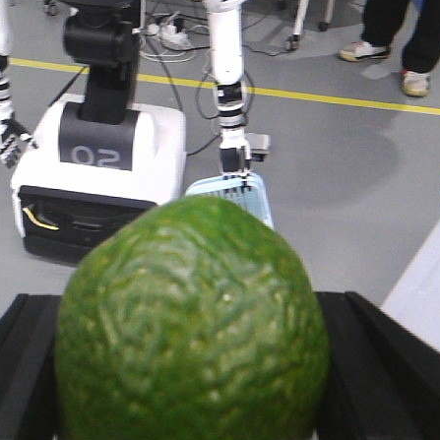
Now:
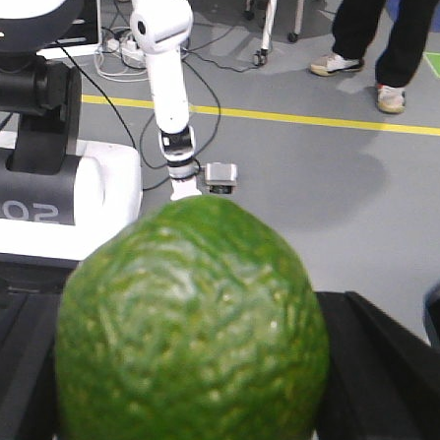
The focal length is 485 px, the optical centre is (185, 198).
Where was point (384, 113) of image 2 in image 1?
[409, 96]
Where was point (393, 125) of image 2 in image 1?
[417, 107]
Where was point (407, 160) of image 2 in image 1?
[429, 139]
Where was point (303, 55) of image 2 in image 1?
[332, 43]
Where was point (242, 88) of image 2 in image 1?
[274, 70]
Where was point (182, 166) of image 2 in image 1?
[233, 116]
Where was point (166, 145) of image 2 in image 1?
[221, 96]
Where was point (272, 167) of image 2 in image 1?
[301, 141]
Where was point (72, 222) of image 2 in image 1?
[130, 168]
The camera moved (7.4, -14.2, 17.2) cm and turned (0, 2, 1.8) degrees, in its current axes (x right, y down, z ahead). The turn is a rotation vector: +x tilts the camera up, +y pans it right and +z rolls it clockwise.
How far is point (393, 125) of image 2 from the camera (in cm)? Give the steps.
Match in image 1: (417, 107)
Lens distortion: small
Without the rotation = (417, 107) rotated by (0, -2, -1.8) degrees = (394, 102)
Disparity in y = 102 - 125 = -23 px
Pixels from centre = 102 - 198 = -96 px
Depth = (focal length * move down - pixels from centre * move ahead) / disparity = (485 * (-14.2) - (-96) * 17.2) / (-23) = (-6887 - (-1651.2)) / (-23) = -5235.8 / (-23) = 227.6 cm
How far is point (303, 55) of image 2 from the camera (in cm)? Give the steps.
Match in image 1: (332, 43)
Lens distortion: small
Without the rotation = (332, 43) rotated by (0, -2, -1.8) degrees = (309, 40)
Disparity in y = 40 - 55 = -15 px
Pixels from centre = 40 - 198 = -158 px
Depth = (focal length * move down - pixels from centre * move ahead) / disparity = (485 * (-14.2) - (-158) * 17.2) / (-15) = (-6887 - (-2717.6)) / (-15) = -4169.4 / (-15) = 278.0 cm
